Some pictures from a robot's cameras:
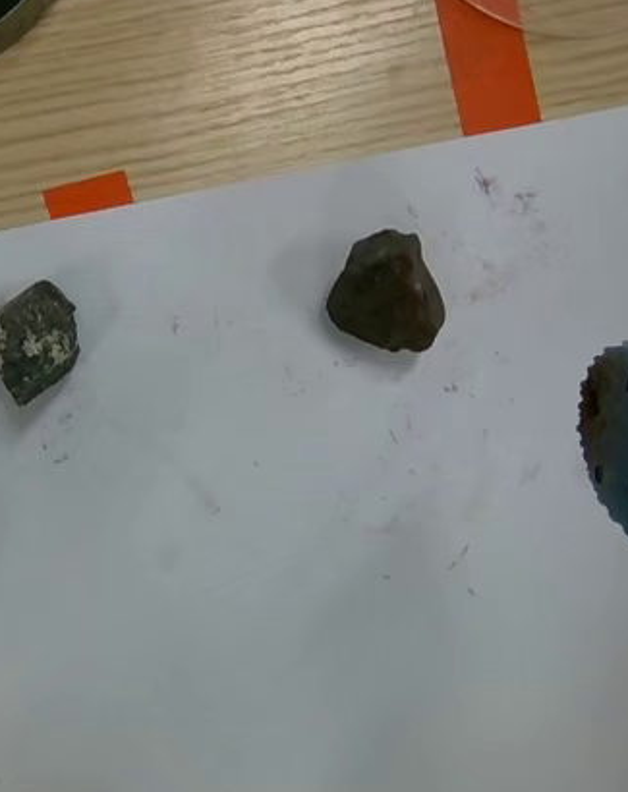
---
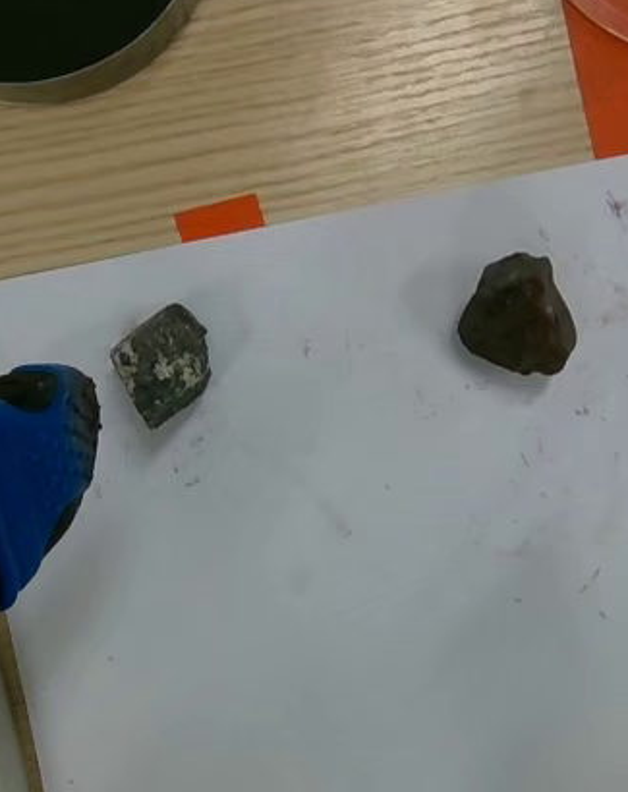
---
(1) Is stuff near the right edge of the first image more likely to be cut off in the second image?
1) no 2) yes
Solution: 2) yes
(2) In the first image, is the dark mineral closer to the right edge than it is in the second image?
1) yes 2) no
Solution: 2) no
